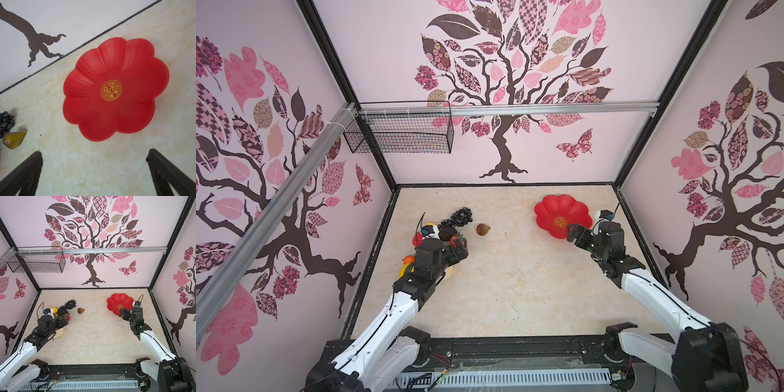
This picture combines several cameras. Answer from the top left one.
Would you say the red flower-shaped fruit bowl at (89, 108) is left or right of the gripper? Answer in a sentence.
In the photo, the red flower-shaped fruit bowl at (89, 108) is found to the left of the gripper.
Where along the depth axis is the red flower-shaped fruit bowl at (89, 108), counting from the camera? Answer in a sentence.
The picture puts the red flower-shaped fruit bowl at (89, 108) at a depth of 301 mm.
